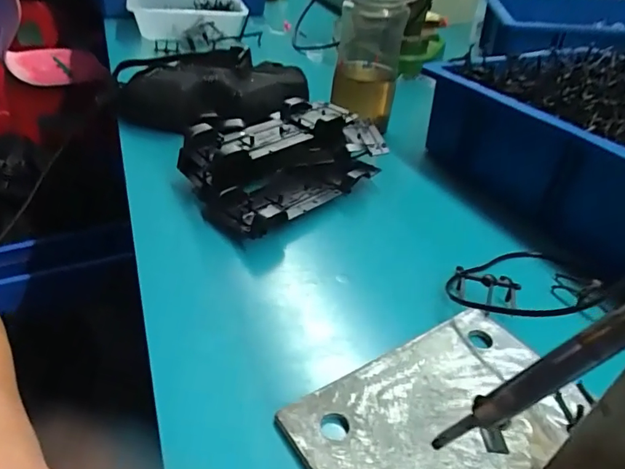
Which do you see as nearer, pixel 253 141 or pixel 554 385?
pixel 554 385

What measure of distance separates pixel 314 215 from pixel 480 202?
272 millimetres

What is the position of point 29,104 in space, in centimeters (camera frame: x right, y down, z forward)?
(-83.3, -38.4, 132.0)

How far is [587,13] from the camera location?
38.25 inches

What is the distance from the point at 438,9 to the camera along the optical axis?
3.402 ft

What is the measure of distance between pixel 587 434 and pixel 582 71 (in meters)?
0.444

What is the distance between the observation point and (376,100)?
0.726 m

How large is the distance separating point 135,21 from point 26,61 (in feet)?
2.152

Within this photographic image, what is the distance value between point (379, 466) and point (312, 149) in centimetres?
34.7

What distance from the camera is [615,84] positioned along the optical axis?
56.5 centimetres

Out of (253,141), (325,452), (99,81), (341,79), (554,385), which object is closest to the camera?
(554,385)

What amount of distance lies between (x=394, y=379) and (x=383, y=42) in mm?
828

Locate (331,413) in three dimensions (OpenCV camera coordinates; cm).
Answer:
(1.2, 11.6, 30.2)

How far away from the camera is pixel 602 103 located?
0.532 metres

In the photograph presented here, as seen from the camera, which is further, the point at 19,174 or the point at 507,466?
the point at 19,174

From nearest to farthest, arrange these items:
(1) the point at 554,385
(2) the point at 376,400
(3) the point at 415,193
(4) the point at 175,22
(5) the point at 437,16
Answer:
1. (1) the point at 554,385
2. (2) the point at 376,400
3. (3) the point at 415,193
4. (4) the point at 175,22
5. (5) the point at 437,16

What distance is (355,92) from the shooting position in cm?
71.7

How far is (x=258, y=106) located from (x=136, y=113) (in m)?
0.169

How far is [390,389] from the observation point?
0.319m

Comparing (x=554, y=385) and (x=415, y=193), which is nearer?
(x=554, y=385)

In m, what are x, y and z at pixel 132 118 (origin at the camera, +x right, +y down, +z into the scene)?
(-0.250, -0.161, 0.631)

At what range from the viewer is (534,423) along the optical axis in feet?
1.022

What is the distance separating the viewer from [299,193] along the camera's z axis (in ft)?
1.649
